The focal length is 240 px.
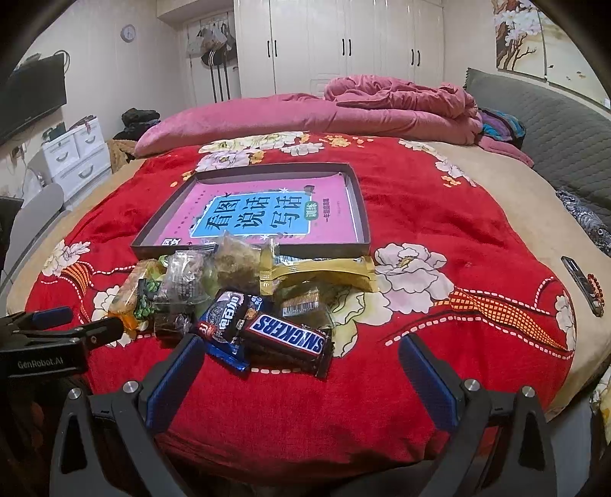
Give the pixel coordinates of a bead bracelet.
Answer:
(597,294)

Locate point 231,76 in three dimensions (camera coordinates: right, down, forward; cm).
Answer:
(-98.0, -263.8, 233.0)

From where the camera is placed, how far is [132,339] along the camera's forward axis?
0.613 ft

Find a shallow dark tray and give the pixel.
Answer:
(363,229)

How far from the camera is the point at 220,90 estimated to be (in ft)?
8.121

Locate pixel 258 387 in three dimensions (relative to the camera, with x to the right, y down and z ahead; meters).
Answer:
(-0.035, 0.093, 0.163)

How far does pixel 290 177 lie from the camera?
16.06 inches

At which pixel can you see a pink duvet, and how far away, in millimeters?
[344,111], 653 millimeters

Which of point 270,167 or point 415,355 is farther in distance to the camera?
point 270,167

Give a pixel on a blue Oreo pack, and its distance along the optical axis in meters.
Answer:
[229, 317], 0.194 meters

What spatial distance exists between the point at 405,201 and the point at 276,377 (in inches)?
12.05

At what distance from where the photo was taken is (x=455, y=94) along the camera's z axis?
2.145ft

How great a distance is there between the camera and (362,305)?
0.684 ft

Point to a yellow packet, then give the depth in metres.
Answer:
[325, 272], 0.200 metres

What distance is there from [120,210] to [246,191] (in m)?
0.296

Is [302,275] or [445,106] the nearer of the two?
[302,275]

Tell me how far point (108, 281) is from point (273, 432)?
0.281 meters

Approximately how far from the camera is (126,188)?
46.7 centimetres

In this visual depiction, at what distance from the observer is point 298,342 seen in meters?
0.169

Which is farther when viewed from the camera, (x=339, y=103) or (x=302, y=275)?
(x=339, y=103)

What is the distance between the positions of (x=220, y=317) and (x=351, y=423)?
13.9 centimetres

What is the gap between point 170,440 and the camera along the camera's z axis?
0.426ft
